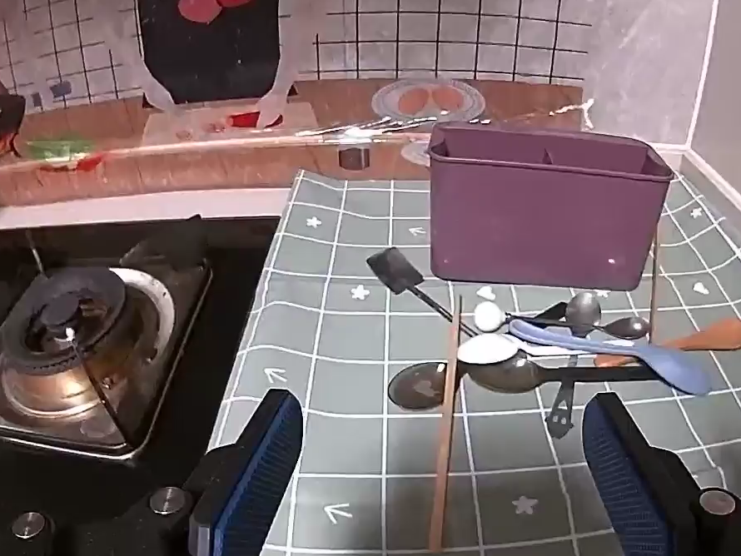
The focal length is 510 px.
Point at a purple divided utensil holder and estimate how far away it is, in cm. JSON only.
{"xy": [524, 206], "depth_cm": 37.8}
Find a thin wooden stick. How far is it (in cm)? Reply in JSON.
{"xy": [450, 370], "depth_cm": 32.8}
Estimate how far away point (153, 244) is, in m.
0.372
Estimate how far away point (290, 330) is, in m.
0.356
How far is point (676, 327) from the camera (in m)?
0.382
